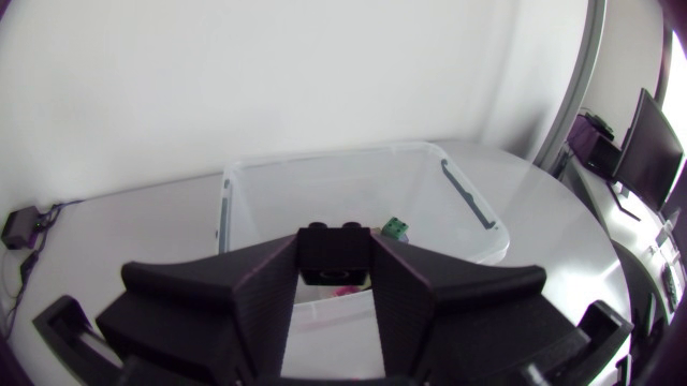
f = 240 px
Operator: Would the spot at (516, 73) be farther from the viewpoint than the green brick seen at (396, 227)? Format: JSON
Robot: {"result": true}
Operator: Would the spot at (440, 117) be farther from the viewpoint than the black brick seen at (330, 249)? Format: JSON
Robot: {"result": true}
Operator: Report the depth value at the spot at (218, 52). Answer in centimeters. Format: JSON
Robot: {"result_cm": 35.8}
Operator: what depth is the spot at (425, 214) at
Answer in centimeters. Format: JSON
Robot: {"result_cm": 34.4}
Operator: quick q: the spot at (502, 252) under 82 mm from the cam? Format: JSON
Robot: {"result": false}
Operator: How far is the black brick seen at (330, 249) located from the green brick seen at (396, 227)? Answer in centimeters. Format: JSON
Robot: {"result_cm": 28.3}
